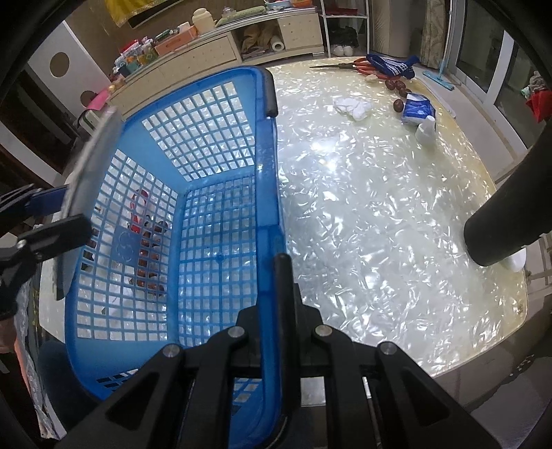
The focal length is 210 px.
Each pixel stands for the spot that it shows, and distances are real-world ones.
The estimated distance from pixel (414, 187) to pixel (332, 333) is 21.5 centimeters.
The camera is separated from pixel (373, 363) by 6.1 centimeters.
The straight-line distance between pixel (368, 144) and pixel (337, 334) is 25.0 centimeters.
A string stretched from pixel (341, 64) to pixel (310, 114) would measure 18.9 centimeters.
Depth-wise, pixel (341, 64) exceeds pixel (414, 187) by 10.7 centimeters.
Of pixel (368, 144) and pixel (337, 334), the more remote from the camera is pixel (368, 144).
